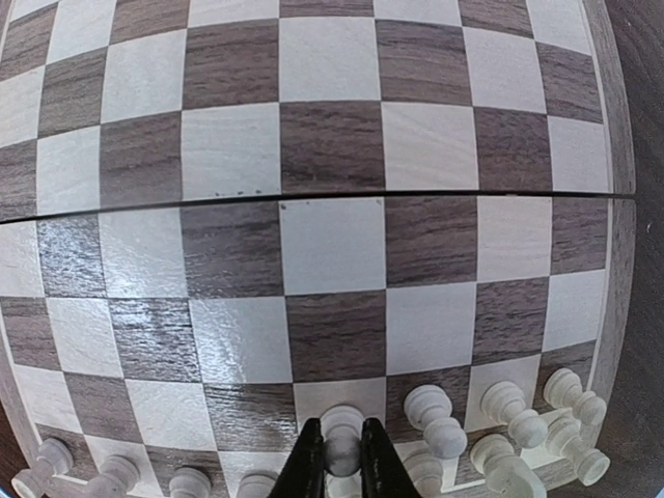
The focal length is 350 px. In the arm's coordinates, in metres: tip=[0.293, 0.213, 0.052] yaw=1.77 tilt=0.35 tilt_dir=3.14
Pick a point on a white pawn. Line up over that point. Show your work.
White pawn: pixel (427, 405)
Going straight down, the gripper lands at: (342, 434)
Offset right in the image ≈ 0.029 m
Offset up in the image ≈ 0.002 m
Image right, in the arm's axes = (cos(yaw), sin(yaw)) = (cos(1.77), sin(1.77)) = (-0.198, 0.980)
Image up, in the arm's axes = (-sin(yaw), cos(yaw)) = (-0.980, -0.198)
Move = offset right × image right + offset up × image up = 0.029 × (-0.198, 0.980) + 0.002 × (-0.980, -0.198) = (-0.008, 0.028) m
New position = tip + move = (0.293, 0.213) + (-0.008, 0.028) = (0.285, 0.241) m
Distance to move = √((-0.008)² + 0.028²) = 0.029 m
Lined up to begin with (within 0.02 m)? 0.029 ≥ 0.02, so no
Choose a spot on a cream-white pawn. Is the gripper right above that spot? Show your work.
Cream-white pawn: pixel (563, 389)
Going straight down, the gripper lands at: (342, 434)
Offset right in the image ≈ 0.087 m
Offset up in the image ≈ -0.003 m
Image right, in the arm's axes = (cos(yaw), sin(yaw)) = (cos(1.77), sin(1.77)) = (-0.198, 0.980)
Image up, in the arm's axes = (-sin(yaw), cos(yaw)) = (-0.980, -0.198)
Move = offset right × image right + offset up × image up = 0.087 × (-0.198, 0.980) + (-0.003) × (-0.980, -0.198) = (-0.014, 0.086) m
New position = tip + move = (0.293, 0.213) + (-0.014, 0.086) = (0.279, 0.299) m
Distance to move = √((-0.014)² + 0.086²) = 0.087 m
Lined up (within 0.02 m)? 0.087 ≥ 0.02, so no
